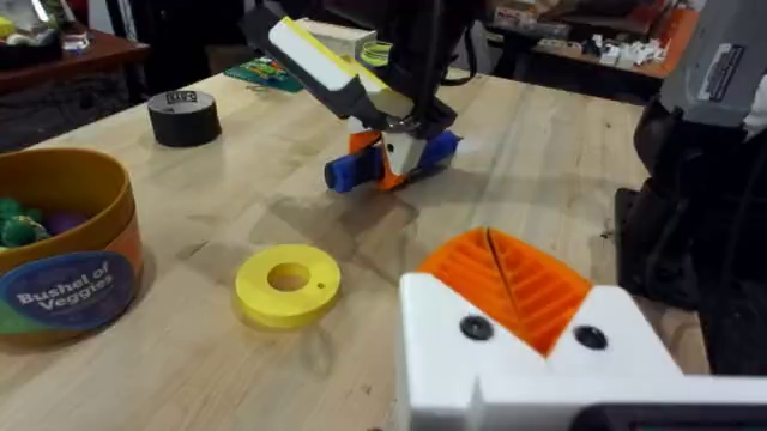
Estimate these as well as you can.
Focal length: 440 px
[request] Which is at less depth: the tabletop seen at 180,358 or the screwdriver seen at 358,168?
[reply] The tabletop
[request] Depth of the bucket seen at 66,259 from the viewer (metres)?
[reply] ~0.279 metres
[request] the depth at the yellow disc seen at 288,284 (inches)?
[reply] ~15.1 inches
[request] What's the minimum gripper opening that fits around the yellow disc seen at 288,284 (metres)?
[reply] ~0.084 metres
